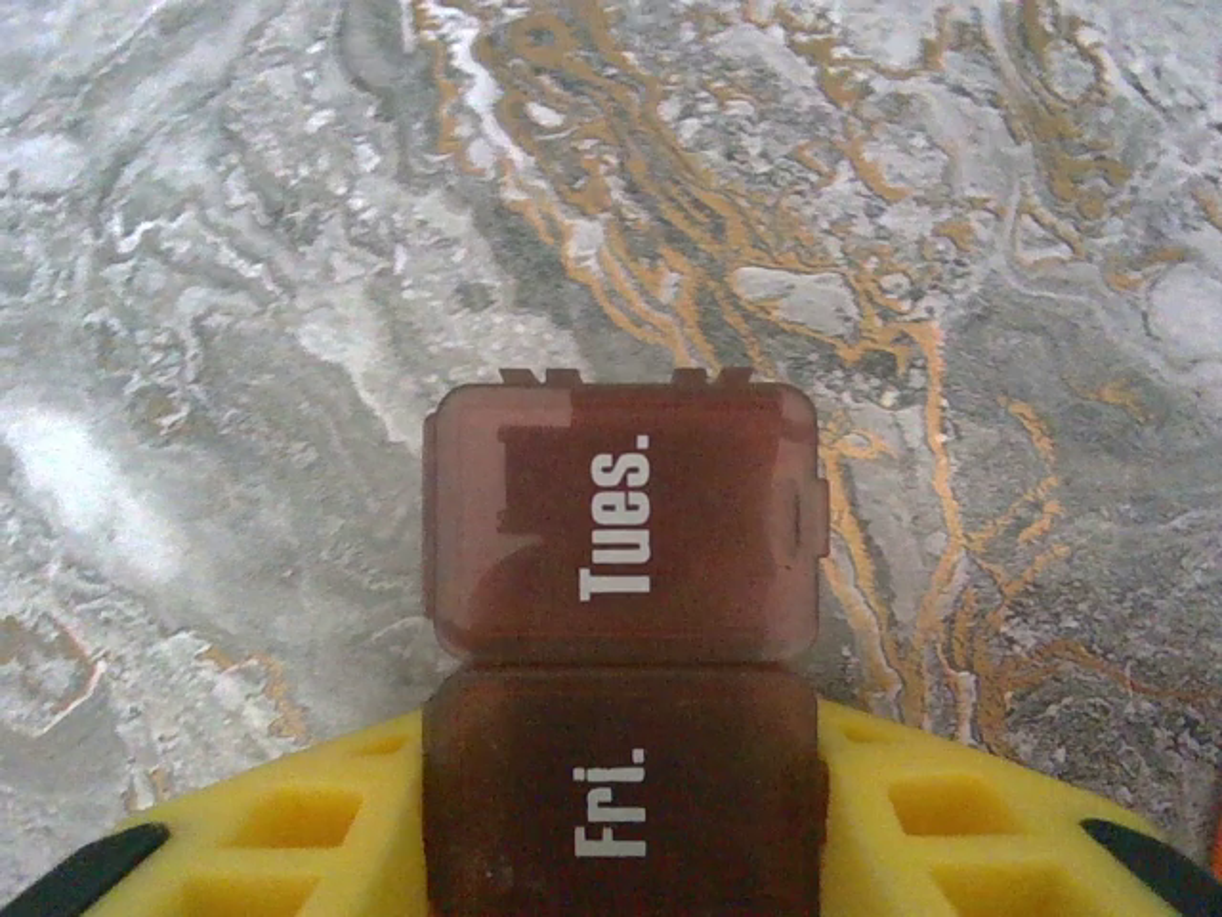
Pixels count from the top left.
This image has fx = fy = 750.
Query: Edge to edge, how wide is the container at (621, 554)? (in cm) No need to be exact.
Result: 3 cm
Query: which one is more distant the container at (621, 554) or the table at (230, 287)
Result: The table
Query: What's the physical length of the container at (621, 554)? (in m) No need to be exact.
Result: 0.04 m
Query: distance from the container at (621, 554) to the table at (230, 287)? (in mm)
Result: 66 mm
